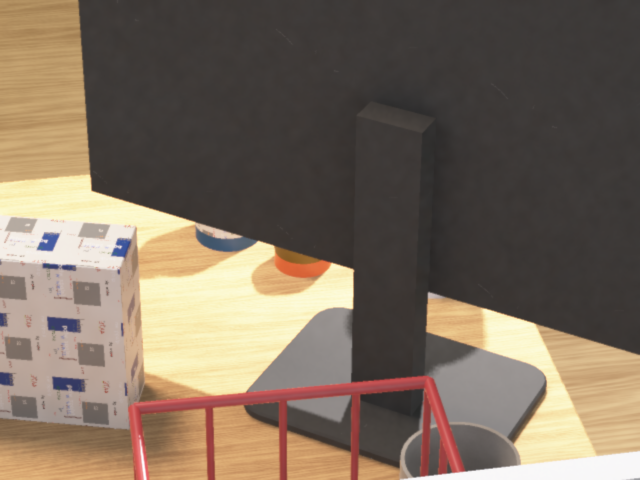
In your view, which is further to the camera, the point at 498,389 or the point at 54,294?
the point at 498,389

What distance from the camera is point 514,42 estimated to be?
1.410 meters

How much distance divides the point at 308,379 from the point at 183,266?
8.53 inches

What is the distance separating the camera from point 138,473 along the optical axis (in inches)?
48.23

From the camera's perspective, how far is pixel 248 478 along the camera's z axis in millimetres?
1554

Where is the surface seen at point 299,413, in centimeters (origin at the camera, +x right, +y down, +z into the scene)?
(-1.7, 14.3, 160.7)

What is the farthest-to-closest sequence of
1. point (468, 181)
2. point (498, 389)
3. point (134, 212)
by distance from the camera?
point (134, 212)
point (498, 389)
point (468, 181)

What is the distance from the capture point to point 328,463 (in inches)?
61.80

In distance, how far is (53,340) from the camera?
5.124 ft

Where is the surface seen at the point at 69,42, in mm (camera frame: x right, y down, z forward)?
(-522, -411, 4065)

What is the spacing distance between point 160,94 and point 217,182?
0.284 ft

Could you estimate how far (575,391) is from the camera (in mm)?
3093

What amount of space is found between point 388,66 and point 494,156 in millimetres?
105

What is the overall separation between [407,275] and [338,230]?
0.260 ft

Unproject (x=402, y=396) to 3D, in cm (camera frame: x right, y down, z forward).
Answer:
(6.8, 12.8, 159.8)

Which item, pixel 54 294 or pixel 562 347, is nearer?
pixel 54 294

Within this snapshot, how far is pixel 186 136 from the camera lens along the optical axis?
5.263 ft

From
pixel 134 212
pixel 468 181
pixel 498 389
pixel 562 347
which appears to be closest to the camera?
pixel 468 181

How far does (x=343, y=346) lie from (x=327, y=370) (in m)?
0.037

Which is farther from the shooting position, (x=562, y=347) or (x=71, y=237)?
(x=562, y=347)

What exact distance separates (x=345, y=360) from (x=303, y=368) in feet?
0.124

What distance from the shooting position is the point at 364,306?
1.568 metres

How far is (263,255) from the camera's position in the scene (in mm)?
1819
